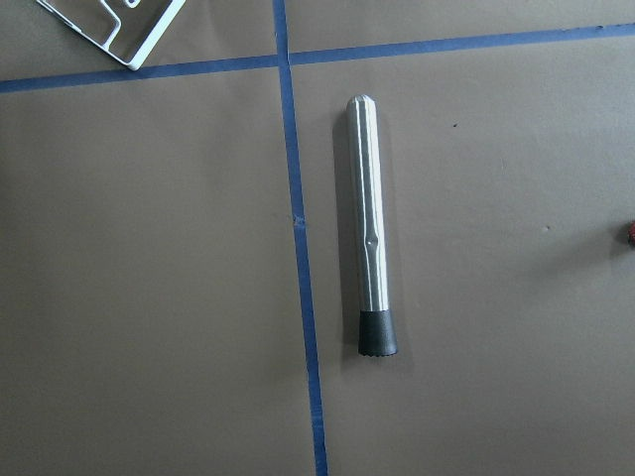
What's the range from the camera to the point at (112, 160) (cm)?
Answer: 38.0 centimeters
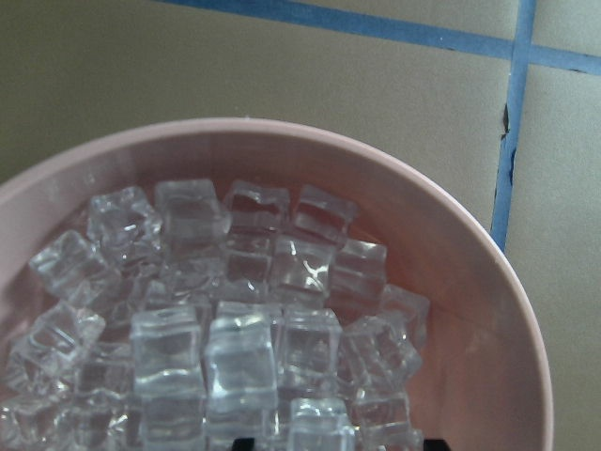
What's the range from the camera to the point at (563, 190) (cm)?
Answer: 24.6 centimeters
